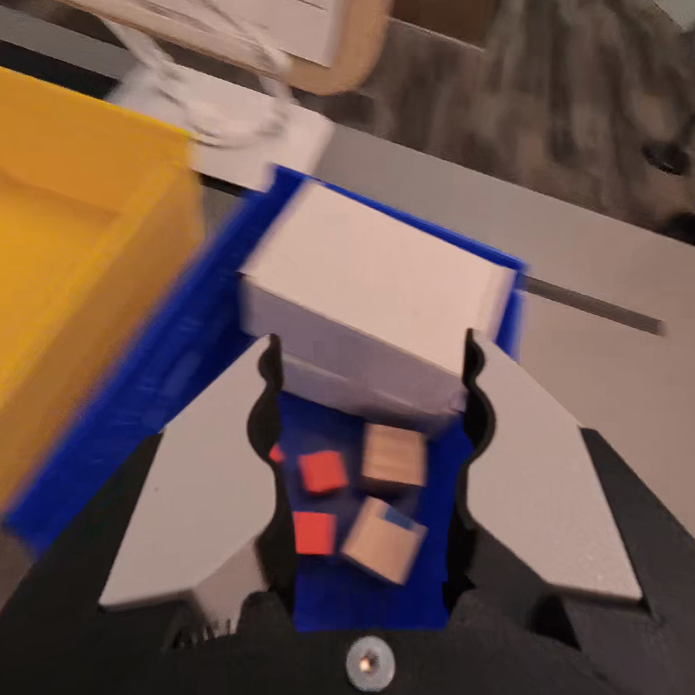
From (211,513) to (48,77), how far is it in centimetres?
62.2

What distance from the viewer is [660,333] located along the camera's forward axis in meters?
0.444

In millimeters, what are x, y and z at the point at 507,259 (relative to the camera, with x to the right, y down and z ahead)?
(125, -66, 322)

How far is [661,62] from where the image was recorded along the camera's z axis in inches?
106.45

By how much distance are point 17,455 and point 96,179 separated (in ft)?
0.844

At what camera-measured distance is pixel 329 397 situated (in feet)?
1.080

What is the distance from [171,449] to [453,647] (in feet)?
0.214

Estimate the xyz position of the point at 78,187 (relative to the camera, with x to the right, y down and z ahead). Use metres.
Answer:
(-0.241, -0.142, 0.411)

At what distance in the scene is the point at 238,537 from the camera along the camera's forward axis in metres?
0.069

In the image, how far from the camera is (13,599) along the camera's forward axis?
2.47 inches

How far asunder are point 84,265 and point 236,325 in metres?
0.154

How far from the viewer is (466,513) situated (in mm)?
70

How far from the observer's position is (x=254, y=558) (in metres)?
0.067

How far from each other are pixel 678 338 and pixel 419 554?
393mm

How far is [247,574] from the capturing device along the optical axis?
66 millimetres

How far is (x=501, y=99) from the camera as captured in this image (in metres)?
2.124

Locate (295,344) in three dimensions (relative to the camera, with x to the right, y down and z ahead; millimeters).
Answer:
(-34, 0, 292)
